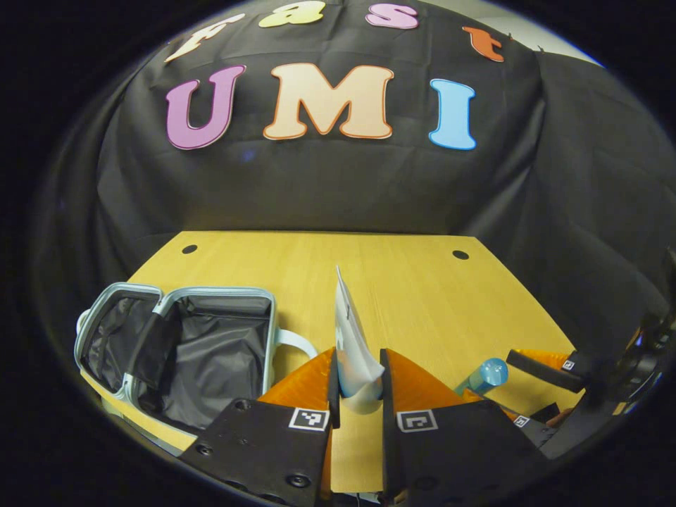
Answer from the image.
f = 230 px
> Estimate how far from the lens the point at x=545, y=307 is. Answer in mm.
Roughly 600 mm from the viewpoint.
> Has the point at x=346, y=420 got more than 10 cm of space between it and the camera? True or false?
true
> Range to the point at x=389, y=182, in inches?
It's about 24.3 in away.
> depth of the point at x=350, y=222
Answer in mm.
Looks like 704 mm.
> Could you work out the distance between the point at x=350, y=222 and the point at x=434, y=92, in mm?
Close to 538 mm.
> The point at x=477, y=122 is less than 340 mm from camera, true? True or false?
false
